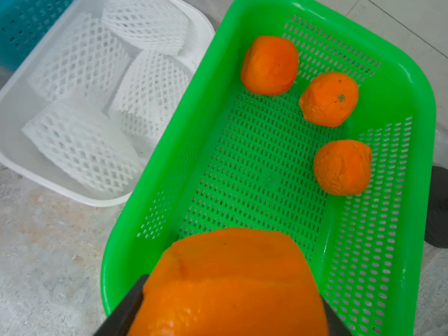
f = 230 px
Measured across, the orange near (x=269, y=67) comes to 6.9 cm.
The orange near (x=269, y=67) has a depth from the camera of 29.2 cm.
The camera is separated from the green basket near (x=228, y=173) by 31.3 cm.
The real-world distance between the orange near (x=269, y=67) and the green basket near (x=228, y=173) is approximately 13.6 cm.
